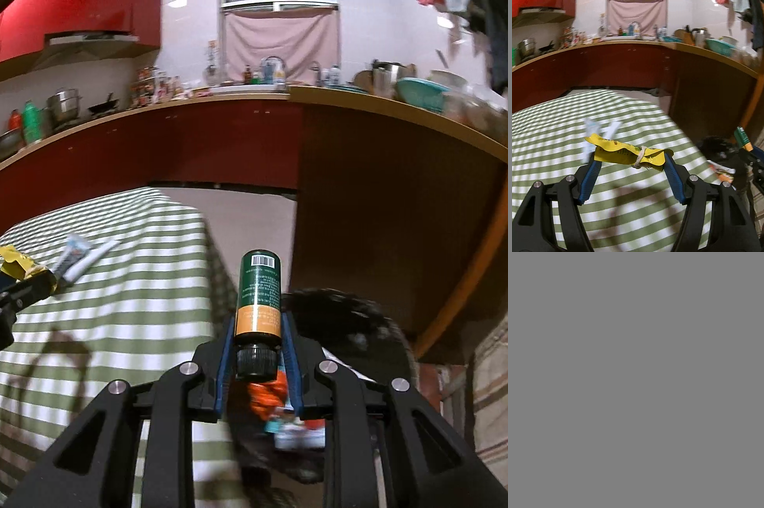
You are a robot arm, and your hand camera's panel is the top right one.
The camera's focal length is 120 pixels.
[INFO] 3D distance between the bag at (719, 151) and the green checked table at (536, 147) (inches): 21.4
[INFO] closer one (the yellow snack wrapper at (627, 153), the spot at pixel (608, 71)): yellow snack wrapper at (627, 153)
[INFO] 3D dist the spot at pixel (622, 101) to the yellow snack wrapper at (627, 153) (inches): 10.2
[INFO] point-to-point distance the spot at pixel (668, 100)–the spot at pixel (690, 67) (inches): 10.1
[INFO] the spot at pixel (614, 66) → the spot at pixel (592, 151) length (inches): 64.2
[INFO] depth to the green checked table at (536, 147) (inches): 7.9
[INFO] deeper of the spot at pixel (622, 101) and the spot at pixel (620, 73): spot at pixel (620, 73)
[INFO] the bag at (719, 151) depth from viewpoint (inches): 13.4
